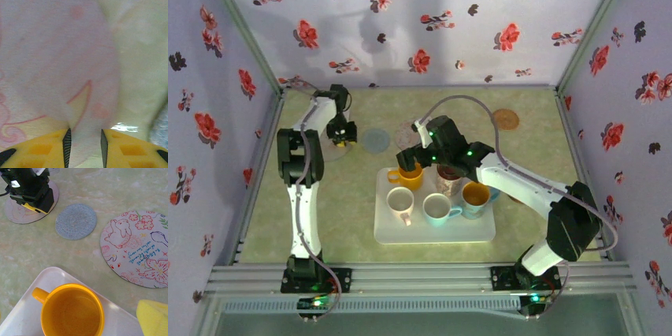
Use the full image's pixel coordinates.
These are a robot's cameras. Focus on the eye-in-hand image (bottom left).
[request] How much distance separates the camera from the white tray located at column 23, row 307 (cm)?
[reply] Approx. 28.7 cm
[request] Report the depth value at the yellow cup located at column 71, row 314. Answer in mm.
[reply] Approx. 257 mm
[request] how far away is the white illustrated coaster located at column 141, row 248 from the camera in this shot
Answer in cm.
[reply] Approx. 28.7 cm
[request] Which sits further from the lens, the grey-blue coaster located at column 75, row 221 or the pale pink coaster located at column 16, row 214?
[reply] The pale pink coaster
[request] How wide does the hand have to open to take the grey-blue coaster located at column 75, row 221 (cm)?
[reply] Approx. 10.5 cm
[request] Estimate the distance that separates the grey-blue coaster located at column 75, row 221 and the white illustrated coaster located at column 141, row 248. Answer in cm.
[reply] Approx. 16.1 cm
